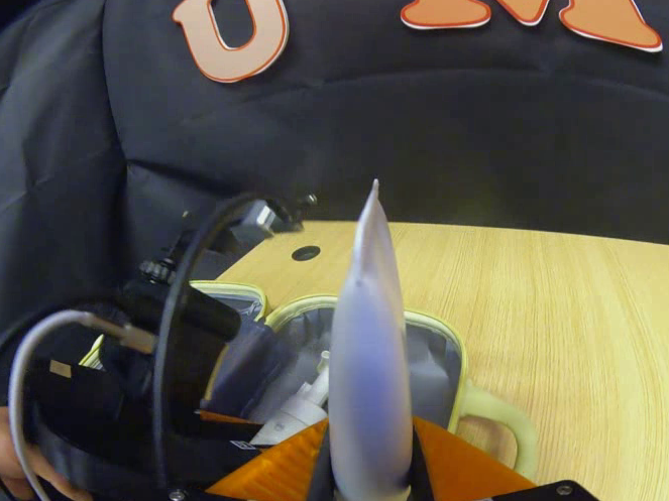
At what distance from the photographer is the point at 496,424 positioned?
9.01 inches

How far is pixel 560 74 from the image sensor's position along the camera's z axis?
0.29 metres

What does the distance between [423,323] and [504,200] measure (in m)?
0.32

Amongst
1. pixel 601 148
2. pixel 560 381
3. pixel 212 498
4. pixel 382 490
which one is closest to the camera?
pixel 212 498

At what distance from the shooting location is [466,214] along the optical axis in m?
0.53

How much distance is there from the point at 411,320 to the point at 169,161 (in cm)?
74.9

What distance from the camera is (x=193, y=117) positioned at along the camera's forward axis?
0.61m

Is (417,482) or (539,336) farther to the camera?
(539,336)

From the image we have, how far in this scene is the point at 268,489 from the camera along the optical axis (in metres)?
0.07

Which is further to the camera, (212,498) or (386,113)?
(386,113)

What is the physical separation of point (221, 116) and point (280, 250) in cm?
34.1

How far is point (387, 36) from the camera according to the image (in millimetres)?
364

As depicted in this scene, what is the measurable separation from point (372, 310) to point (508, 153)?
1.425 ft

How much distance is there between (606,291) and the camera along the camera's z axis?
33.3cm

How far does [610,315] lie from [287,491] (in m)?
0.43

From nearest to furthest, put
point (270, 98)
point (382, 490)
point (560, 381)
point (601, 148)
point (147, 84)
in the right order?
point (382, 490), point (560, 381), point (601, 148), point (270, 98), point (147, 84)

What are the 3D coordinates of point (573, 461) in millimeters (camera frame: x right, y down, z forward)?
(204, 203, 164)

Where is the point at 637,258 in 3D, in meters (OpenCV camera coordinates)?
(0.499, -0.003, 0.366)

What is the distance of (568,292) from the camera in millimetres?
355

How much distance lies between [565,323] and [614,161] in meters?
0.28

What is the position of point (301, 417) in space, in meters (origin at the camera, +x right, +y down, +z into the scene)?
(-0.030, 0.153, 0.232)

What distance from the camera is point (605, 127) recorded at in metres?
0.30

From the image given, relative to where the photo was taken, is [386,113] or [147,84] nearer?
[386,113]
